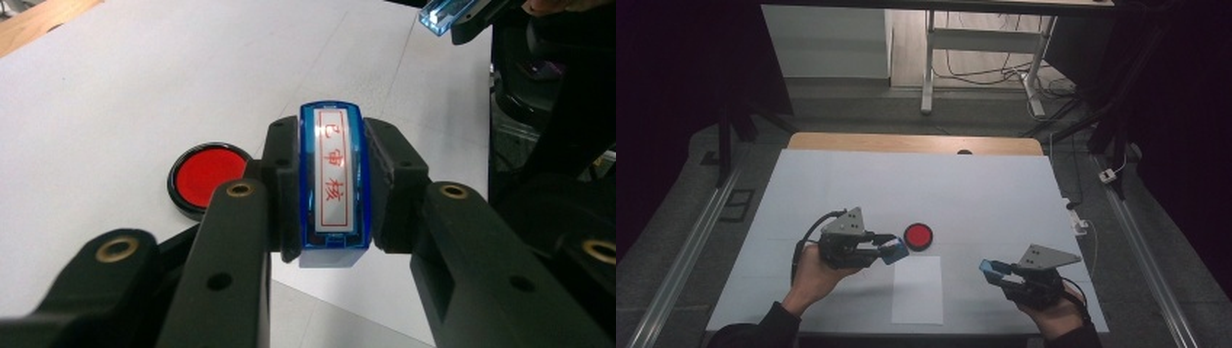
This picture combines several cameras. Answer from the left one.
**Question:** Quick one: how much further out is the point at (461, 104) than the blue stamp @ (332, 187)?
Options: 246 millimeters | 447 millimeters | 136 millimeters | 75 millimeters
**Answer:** 246 millimeters

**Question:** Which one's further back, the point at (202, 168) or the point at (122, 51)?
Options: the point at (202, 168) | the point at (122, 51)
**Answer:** the point at (122, 51)

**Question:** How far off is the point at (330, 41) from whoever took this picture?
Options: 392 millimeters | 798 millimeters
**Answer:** 392 millimeters

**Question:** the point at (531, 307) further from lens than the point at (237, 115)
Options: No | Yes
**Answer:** No

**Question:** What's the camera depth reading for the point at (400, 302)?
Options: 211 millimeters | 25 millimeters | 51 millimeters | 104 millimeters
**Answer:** 211 millimeters

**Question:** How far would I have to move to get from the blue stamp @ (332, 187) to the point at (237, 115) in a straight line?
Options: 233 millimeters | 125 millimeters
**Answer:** 233 millimeters

